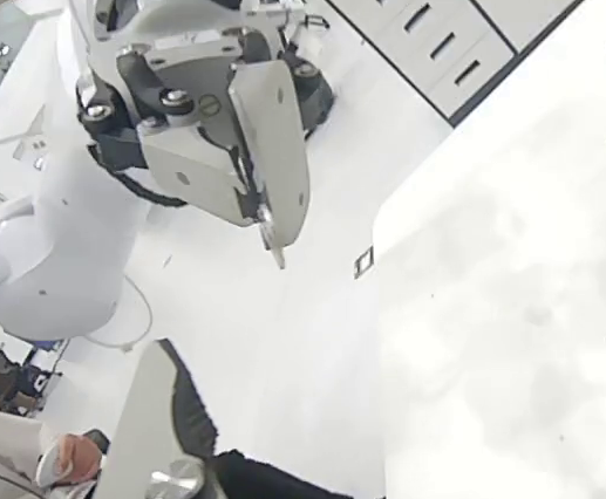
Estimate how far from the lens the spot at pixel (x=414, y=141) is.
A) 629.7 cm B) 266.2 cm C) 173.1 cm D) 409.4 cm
B) 266.2 cm

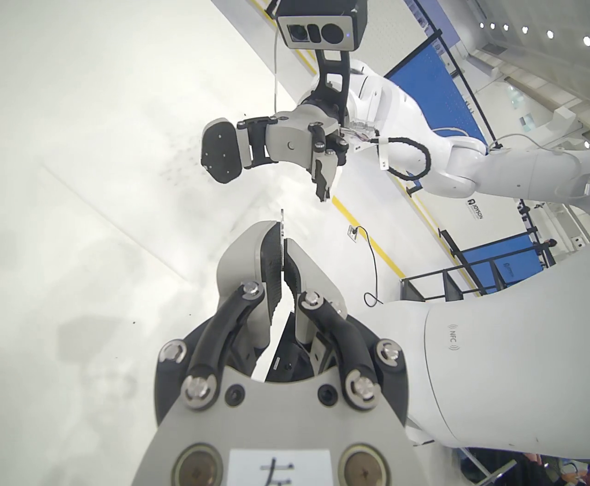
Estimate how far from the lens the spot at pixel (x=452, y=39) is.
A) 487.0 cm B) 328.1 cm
B) 328.1 cm

